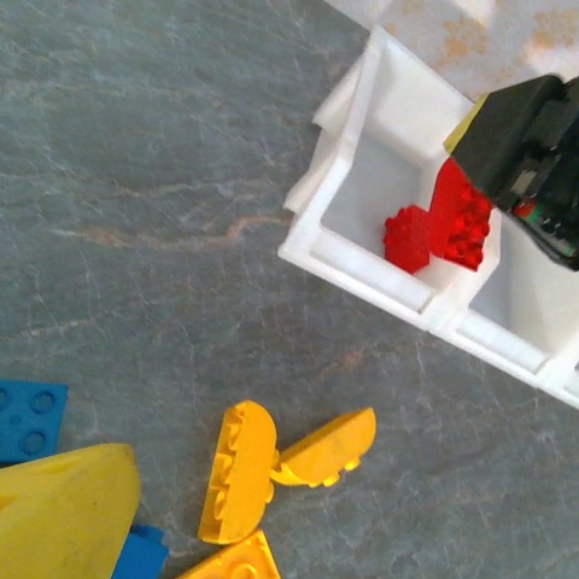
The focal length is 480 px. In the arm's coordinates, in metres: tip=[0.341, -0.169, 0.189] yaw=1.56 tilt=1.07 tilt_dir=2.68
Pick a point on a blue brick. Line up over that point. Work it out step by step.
Blue brick: pixel (22, 413)
Where the gripper would land: (139, 500)
Error right in the picture ≈ -0.055 m
Error up in the picture ≈ 0.030 m
Picture right, in the arm's axes = (cos(yaw), sin(yaw)) = (cos(1.56), sin(1.56)) = (0.011, 1.000)
Picture up, in the arm's axes = (-sin(yaw), cos(yaw)) = (-1.000, 0.011)
Move = error right * picture right + error up * picture up = -0.055 * (0.011, 1.000) + 0.030 * (-1.000, 0.011) = (-0.031, -0.055) m
Target = tip + move = (0.341, -0.169) + (-0.031, -0.055) = (0.310, -0.224) m
Length of the move = sqrt((-0.031)^2 + (-0.055)^2) = 0.063 m
Lined up before the move (within 0.02 m)? 0.063 >= 0.02, so no
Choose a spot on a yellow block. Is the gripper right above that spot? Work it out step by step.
Yellow block: pixel (239, 491)
Where the gripper would land: (139, 500)
Error right in the picture ≈ 0.036 m
Error up in the picture ≈ 0.003 m
Picture right, in the arm's axes = (cos(yaw), sin(yaw)) = (cos(1.56), sin(1.56)) = (0.011, 1.000)
Picture up, in the arm's axes = (-sin(yaw), cos(yaw)) = (-1.000, 0.011)
Move = error right * picture right + error up * picture up = 0.036 * (0.011, 1.000) + 0.003 * (-1.000, 0.011) = (-0.003, 0.036) m
Target = tip + move = (0.341, -0.169) + (-0.003, 0.036) = (0.338, -0.133) m
Length of the move = sqrt((-0.003)^2 + 0.036^2) = 0.036 m
Lined up (within 0.02 m)? 0.036 >= 0.02, so no
